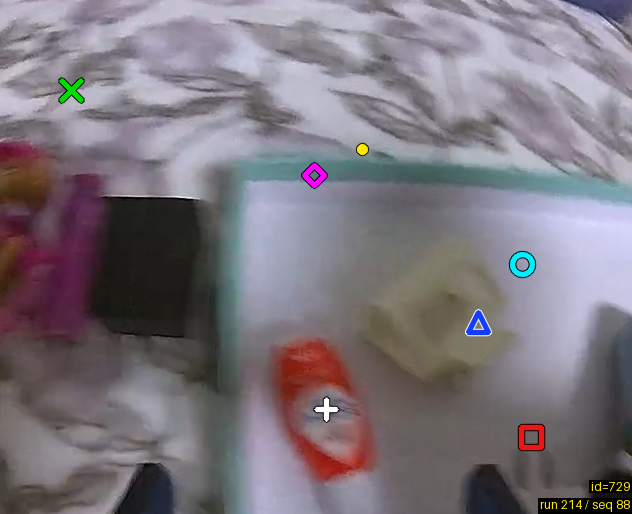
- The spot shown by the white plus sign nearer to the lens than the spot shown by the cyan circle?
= Yes
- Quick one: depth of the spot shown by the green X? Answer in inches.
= 10.2
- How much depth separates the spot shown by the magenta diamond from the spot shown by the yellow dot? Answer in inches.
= 1.5
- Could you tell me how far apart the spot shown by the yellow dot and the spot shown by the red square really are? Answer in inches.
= 6.3
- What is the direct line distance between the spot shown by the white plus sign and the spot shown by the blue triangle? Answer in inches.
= 2.7
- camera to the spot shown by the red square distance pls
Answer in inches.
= 7.6
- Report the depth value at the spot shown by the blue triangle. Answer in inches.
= 7.4
